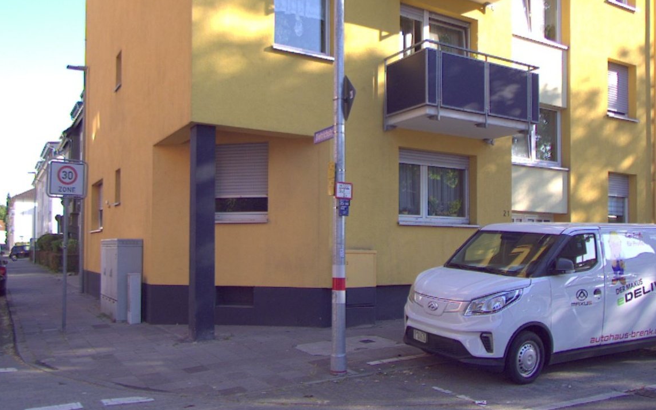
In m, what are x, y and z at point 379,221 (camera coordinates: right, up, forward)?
(0.96, -0.30, 10.75)

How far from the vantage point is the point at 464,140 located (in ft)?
39.5

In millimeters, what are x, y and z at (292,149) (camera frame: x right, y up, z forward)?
(-660, 967, 10318)

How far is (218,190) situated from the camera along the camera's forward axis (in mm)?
10864

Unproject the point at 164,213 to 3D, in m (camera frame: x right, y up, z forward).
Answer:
(-3.17, -0.15, 10.85)

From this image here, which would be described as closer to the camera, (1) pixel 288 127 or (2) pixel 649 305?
(2) pixel 649 305

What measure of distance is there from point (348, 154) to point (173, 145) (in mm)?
3379

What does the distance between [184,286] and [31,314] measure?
168 inches

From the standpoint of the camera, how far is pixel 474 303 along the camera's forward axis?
6503 millimetres

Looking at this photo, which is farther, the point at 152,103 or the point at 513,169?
the point at 513,169

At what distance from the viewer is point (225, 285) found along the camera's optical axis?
10.7 m

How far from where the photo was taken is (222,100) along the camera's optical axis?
9189 mm

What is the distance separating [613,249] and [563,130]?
6885 millimetres

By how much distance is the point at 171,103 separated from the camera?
9587mm

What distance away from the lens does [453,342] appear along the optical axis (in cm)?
671

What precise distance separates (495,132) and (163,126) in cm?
650

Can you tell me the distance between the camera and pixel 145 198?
1108 cm

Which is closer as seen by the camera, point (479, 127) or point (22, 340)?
point (22, 340)

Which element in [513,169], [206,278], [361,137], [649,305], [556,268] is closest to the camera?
[556,268]

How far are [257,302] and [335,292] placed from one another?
365cm

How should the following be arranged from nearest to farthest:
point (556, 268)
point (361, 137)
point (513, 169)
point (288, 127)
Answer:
point (556, 268)
point (288, 127)
point (361, 137)
point (513, 169)

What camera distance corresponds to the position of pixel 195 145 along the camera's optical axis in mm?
9073

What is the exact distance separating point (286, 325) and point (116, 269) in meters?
3.81
